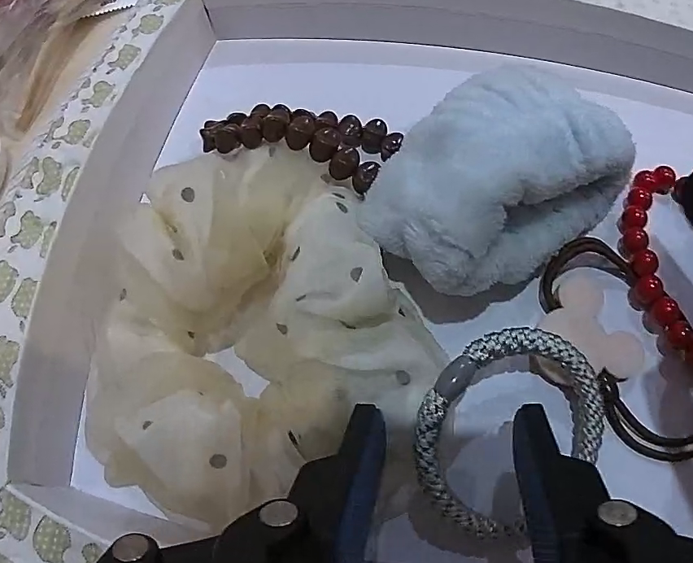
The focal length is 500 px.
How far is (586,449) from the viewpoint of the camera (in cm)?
12.5

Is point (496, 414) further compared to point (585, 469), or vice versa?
point (496, 414)

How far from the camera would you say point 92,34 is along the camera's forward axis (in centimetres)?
24.4

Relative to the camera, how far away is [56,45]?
23.2 centimetres

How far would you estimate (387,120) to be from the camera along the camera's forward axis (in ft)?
0.603

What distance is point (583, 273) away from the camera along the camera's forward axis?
147mm

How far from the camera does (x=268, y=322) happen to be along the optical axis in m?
0.127

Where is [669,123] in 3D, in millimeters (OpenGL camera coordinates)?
(133, 69, -172)

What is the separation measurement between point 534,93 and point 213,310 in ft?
0.362

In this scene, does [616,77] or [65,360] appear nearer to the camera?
[65,360]

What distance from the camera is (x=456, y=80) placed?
18.9 centimetres

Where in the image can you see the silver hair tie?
(508, 429)

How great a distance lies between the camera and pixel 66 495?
0.132 meters

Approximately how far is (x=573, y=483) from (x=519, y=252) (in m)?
0.069

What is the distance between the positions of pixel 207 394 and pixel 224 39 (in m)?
0.171

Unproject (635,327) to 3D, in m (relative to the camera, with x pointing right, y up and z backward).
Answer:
(0.092, -0.015, -0.141)

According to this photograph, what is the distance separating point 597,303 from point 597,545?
9.1cm

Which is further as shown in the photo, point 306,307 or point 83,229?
point 83,229
